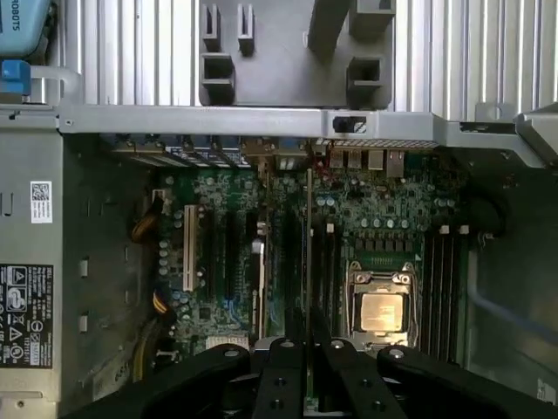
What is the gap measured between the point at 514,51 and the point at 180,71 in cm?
36.7

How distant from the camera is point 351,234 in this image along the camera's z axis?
355 millimetres

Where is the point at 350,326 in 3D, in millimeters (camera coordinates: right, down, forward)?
(74, 116, 353)

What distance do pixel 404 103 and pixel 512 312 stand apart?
23.0 centimetres

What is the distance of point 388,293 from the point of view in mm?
353

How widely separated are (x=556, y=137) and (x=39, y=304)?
0.334 metres

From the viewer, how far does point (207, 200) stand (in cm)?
35.4

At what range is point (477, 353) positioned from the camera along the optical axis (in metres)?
0.338

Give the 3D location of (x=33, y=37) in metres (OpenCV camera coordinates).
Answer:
(-0.241, -0.174, 0.334)

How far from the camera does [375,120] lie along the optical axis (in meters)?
0.204

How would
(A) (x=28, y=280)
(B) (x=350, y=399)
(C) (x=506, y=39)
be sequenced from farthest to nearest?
(C) (x=506, y=39)
(A) (x=28, y=280)
(B) (x=350, y=399)

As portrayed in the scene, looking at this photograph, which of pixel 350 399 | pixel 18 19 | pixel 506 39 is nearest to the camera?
pixel 350 399

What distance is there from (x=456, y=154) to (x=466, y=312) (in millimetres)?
171

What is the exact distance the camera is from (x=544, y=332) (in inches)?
10.01

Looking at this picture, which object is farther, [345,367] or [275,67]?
[275,67]

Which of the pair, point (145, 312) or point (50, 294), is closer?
point (50, 294)

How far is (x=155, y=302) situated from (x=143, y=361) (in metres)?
0.062

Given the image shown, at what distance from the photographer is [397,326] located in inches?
13.87

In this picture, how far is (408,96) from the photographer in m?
0.373

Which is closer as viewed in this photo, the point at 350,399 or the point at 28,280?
the point at 350,399

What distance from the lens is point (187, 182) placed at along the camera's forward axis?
1.161ft

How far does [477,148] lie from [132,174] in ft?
0.898

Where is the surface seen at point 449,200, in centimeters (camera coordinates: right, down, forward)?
(17.5, -1.3, 35.0)
